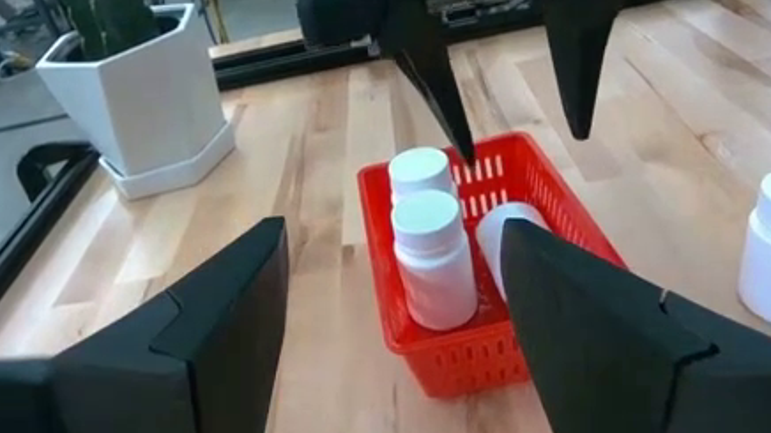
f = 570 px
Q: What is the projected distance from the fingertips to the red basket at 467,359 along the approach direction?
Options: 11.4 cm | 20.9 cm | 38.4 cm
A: 11.4 cm
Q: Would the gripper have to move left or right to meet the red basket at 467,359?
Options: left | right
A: right
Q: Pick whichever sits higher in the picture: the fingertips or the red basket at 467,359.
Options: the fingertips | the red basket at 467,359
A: the fingertips
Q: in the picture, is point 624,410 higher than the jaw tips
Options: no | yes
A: no
